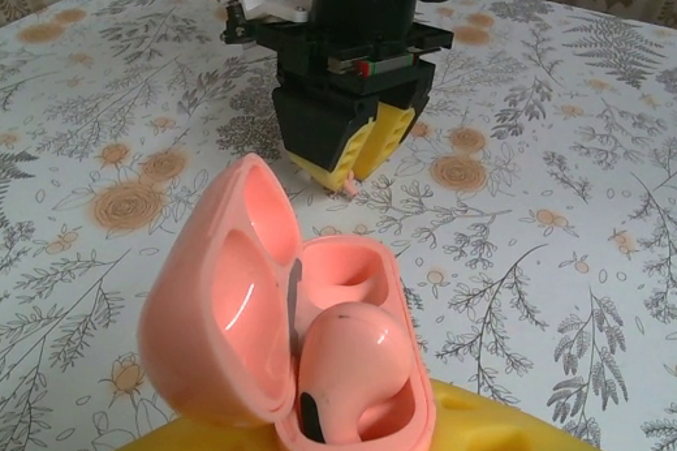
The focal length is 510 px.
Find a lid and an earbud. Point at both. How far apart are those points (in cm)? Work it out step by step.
Lid: at (214, 336), depth ≈ 5.2 cm
Earbud: at (356, 360), depth ≈ 6.3 cm
Offset across the image ≈ 1.6 cm
Depth offset = 6.3 - 5.2 = 1.1 cm
Distance = √(offset across the image² + depth offset²) = √(1.6² + 1.1²) = 1.9 cm
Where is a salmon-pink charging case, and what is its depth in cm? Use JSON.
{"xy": [240, 291], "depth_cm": 6.7}
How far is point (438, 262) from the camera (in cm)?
29.7
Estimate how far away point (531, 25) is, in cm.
52.7
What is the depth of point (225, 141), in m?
0.369
